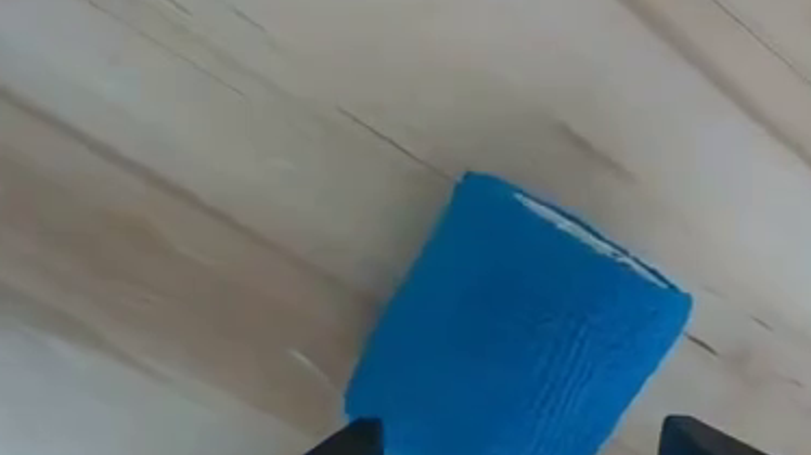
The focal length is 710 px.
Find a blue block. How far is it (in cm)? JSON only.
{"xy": [519, 341], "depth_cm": 12.4}
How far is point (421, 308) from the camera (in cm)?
12.8
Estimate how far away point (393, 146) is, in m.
0.142
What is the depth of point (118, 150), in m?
0.136
